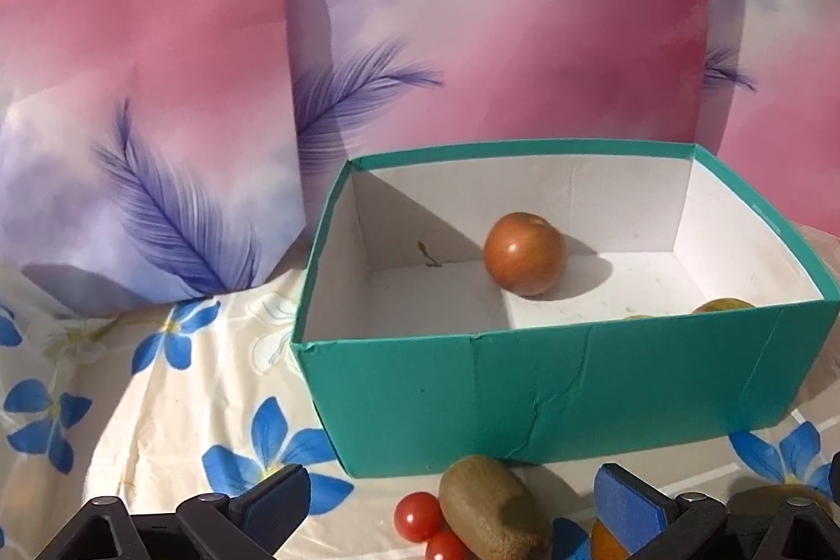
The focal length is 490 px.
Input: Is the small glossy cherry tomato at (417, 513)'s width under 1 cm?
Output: No.
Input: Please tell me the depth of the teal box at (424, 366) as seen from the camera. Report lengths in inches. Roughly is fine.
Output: 8
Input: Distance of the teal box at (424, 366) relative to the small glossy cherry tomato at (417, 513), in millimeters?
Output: 80
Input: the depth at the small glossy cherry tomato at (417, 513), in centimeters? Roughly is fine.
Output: 23
